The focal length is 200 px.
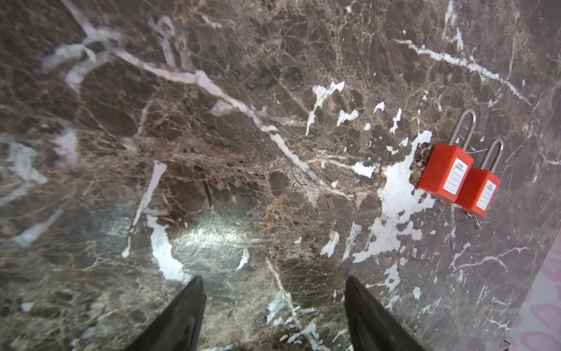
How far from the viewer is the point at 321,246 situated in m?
0.172

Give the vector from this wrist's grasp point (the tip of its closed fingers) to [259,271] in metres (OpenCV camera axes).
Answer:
(-0.010, 0.019, 0.058)

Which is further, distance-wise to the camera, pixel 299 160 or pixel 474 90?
pixel 474 90

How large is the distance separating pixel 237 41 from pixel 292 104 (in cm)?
4.8

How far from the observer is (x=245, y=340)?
0.534ft

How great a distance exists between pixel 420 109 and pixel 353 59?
0.090 m

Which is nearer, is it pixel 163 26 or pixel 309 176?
pixel 163 26

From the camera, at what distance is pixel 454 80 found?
19.2 cm

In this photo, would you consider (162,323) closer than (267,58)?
Yes

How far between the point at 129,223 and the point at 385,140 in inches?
7.80

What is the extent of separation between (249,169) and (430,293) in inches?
12.66

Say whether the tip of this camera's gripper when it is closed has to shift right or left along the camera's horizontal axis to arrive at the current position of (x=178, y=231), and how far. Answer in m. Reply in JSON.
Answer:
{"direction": "left", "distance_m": 0.058}

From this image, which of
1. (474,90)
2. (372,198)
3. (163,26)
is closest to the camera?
(163,26)

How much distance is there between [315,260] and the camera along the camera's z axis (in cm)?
17.3

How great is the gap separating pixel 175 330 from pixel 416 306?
32.7cm

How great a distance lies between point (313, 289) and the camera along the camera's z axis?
18.0cm

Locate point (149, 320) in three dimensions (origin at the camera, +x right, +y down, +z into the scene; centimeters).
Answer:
(-8.0, 8.8, 12.7)

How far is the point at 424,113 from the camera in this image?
186 millimetres

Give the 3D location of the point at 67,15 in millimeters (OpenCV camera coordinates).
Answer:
(-87, -64, 84)

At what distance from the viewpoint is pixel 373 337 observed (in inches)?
2.74

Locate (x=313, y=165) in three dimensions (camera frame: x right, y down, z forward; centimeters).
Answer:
(3.0, -0.7, 15.0)

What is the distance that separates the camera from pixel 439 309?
0.299 m

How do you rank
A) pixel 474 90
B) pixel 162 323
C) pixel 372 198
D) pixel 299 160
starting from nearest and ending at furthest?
1. pixel 162 323
2. pixel 299 160
3. pixel 372 198
4. pixel 474 90

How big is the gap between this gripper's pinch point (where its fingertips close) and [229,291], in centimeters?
6.7

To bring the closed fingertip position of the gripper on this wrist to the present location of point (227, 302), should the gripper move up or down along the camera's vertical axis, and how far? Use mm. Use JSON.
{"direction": "down", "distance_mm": 38}

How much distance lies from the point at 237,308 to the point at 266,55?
0.554 feet

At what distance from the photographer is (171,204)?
0.117 m
